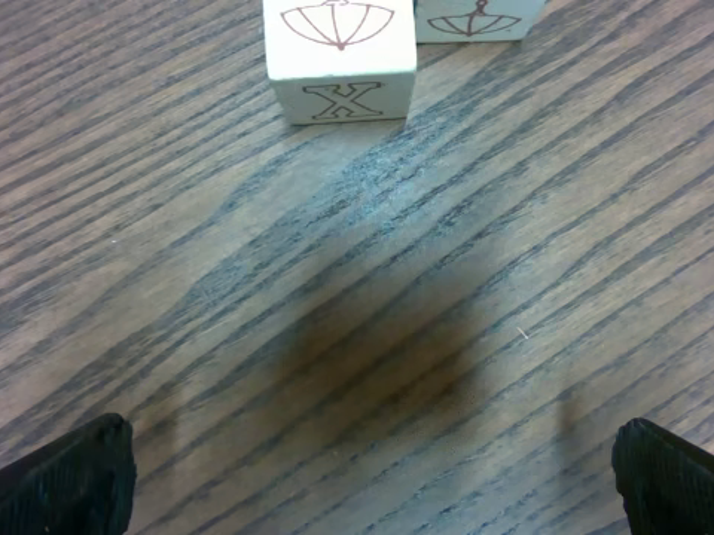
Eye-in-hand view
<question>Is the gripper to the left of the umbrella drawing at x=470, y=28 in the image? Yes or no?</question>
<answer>Yes</answer>
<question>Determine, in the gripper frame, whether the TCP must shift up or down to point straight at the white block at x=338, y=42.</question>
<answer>Up</answer>
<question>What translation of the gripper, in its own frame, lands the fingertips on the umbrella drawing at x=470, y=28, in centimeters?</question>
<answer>2.1 cm right / 7.5 cm up / 5.9 cm forward</answer>
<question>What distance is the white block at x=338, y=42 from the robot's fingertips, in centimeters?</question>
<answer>About 7.9 cm</answer>
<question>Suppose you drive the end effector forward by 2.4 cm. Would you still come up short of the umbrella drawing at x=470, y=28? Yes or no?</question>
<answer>Yes</answer>
